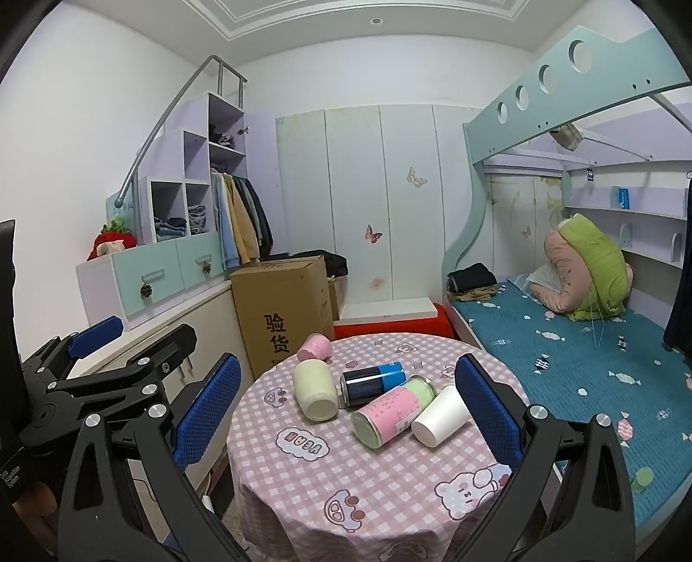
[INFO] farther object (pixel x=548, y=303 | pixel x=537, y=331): pixel x=548, y=303
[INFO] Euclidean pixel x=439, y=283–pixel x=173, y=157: 6 feet
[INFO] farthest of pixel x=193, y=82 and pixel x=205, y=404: pixel x=193, y=82
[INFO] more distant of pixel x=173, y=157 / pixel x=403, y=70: pixel x=403, y=70
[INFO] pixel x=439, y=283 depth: 6 feet
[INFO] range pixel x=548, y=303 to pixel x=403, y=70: 6 feet
